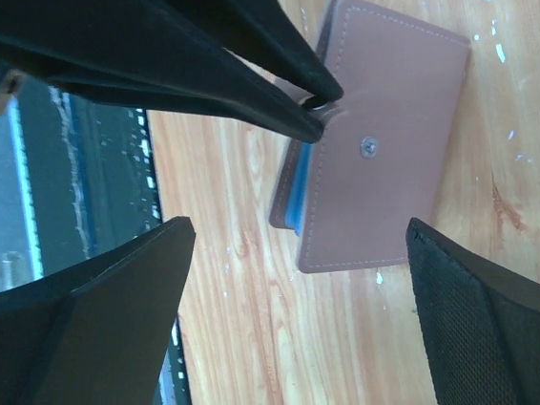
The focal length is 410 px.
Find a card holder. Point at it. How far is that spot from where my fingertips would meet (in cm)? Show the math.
Where the fingertips would meet: pixel (294, 227), depth ≈ 14.9 cm
Card holder: pixel (358, 181), depth ≈ 16.4 cm
Forward = object depth - fingertip depth = 16.4 - 14.9 = 1.5 cm
Right of the fingertips ≈ 2.5 cm
Down from the fingertips ≈ -1.6 cm
Straight-line distance = √(forward² + right² + down²) = √(1.5² + 2.5² + (-1.6)²) = 3.3 cm
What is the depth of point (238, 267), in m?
0.249
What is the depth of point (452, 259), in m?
0.100
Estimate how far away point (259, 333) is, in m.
0.246
